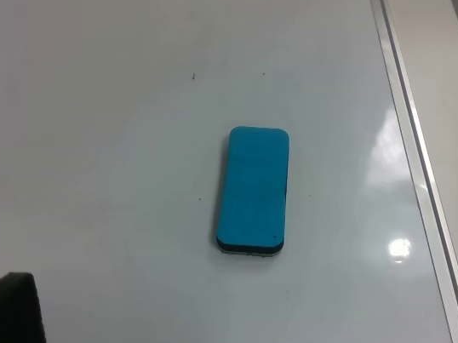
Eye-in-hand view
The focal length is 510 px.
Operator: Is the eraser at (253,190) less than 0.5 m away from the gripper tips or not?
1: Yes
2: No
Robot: 1
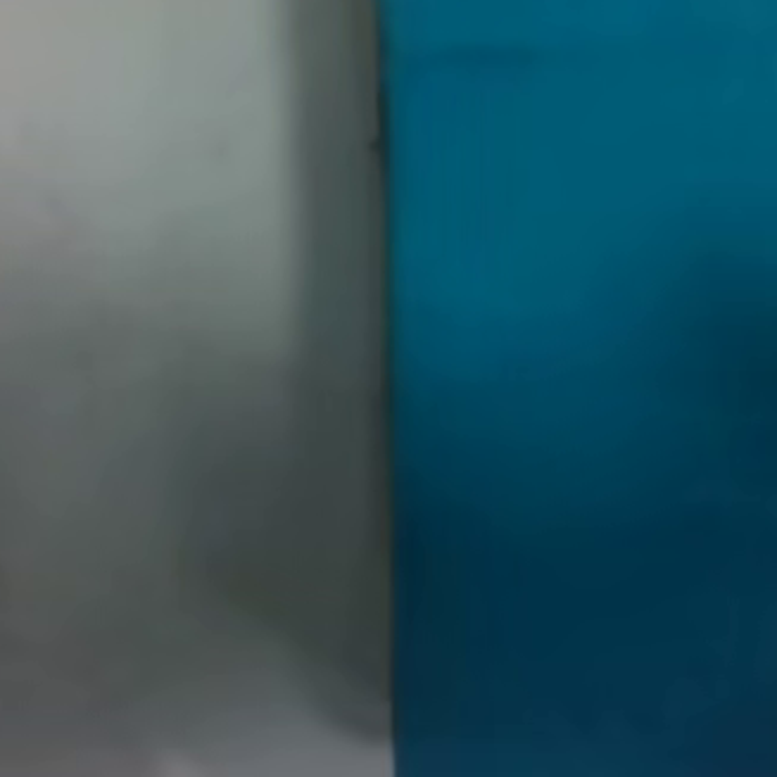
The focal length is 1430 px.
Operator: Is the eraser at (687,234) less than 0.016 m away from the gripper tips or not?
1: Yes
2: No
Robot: 2
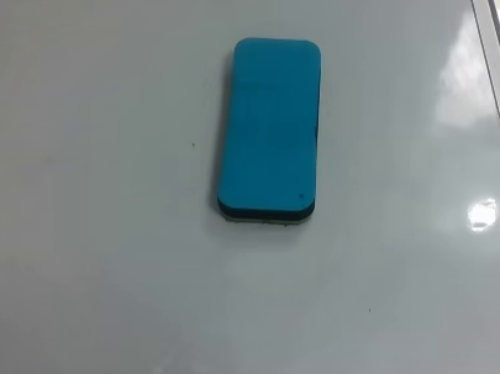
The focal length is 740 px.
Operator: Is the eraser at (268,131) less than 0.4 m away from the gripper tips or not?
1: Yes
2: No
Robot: 1
